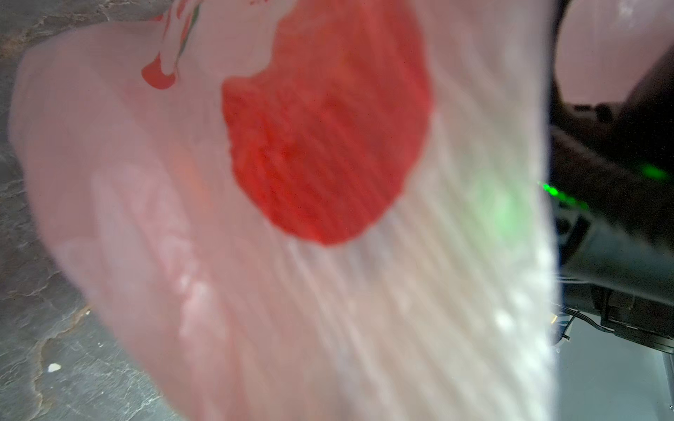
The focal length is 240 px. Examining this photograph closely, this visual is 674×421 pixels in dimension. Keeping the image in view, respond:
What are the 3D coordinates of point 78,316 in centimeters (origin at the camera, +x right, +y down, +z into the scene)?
(-19.0, 7.5, 17.5)

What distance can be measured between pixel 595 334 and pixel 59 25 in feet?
2.539

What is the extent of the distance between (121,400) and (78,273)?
99 millimetres

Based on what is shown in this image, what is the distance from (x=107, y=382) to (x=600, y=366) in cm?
69.0

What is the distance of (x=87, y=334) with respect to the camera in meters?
0.177

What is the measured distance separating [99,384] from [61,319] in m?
0.053

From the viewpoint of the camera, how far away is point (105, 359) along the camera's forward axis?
180 millimetres

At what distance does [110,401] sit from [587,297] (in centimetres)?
48.0

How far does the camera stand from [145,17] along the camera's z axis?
0.630 ft

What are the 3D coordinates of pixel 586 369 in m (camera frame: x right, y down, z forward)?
(0.422, 0.252, 0.396)

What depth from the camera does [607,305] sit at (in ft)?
0.837

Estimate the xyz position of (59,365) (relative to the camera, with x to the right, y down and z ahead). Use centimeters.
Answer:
(-19.9, 10.6, 17.1)

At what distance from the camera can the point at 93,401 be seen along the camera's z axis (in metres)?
0.177

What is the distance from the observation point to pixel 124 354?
184mm

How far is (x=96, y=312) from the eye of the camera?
17.9 cm

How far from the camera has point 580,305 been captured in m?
0.285

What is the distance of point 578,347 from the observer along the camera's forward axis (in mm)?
392

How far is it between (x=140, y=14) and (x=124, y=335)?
0.761ft
